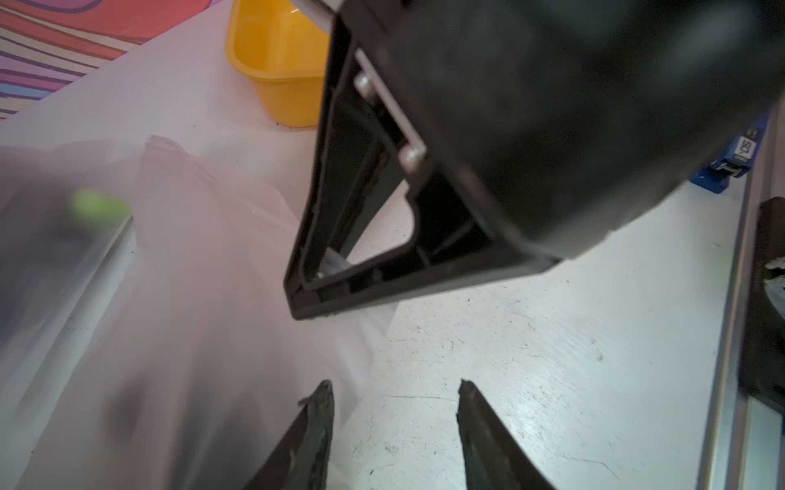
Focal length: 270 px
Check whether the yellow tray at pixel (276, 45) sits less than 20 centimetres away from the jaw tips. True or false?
False.
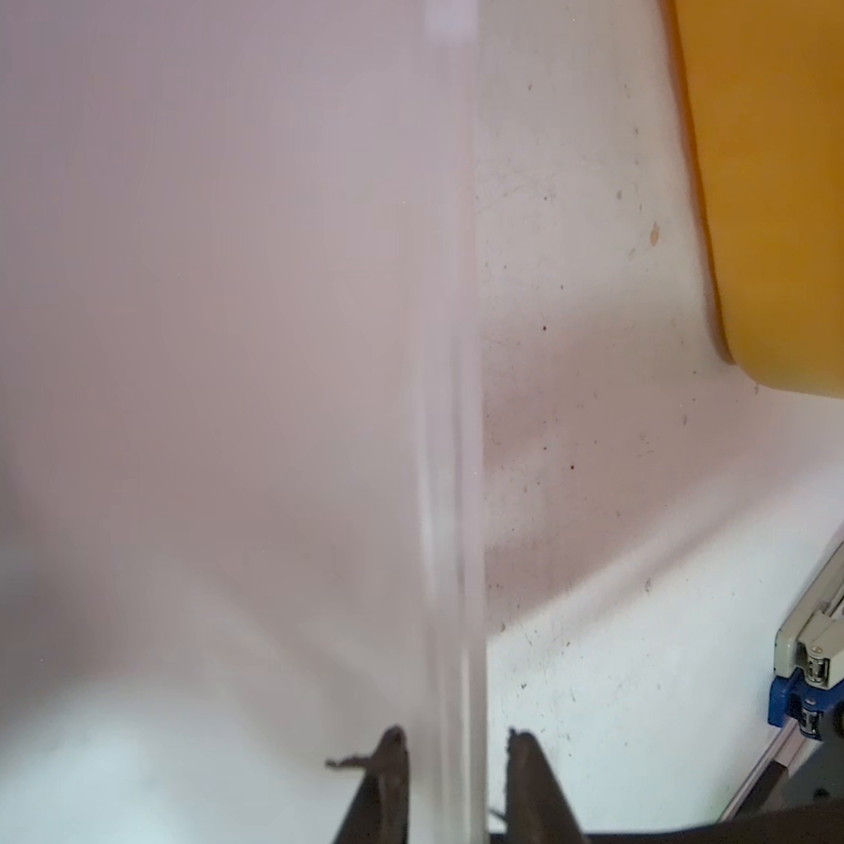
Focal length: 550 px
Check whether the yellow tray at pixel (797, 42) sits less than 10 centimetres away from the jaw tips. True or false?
False.
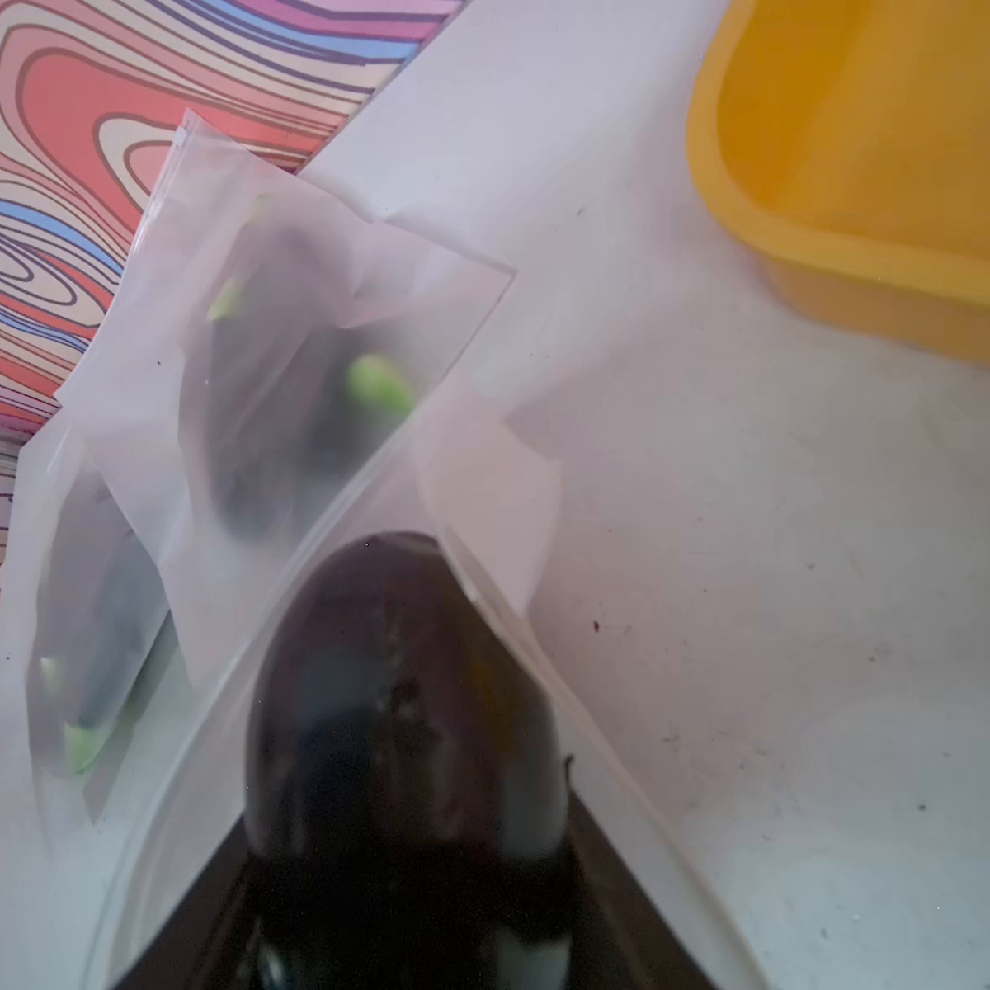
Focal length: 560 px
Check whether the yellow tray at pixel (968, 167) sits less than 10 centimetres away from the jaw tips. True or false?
False.
